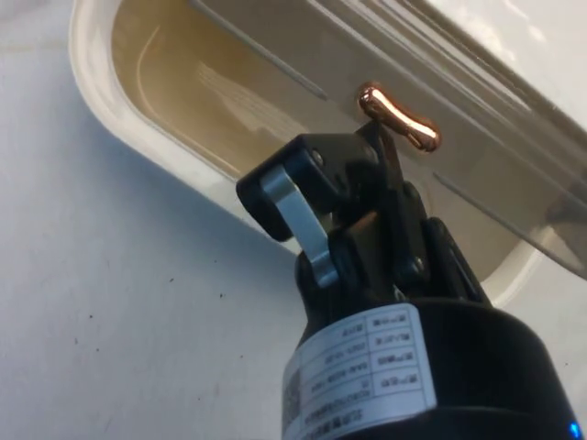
(1) What's the distance to the point at column 142, row 85 from the camera position?
Solution: 0.461 meters
(2) What's the depth to the point at column 249, row 288?
Solution: 0.500 meters
(3) What is the depth value of the point at column 554, row 74?
Solution: 0.252 meters
(4) Tell me how far into the scene the point at column 206, row 68 sits, measured from the camera.
Solution: 0.470 meters
(5) I'd like the distance from the camera to the point at column 79, row 192.
Solution: 0.467 meters
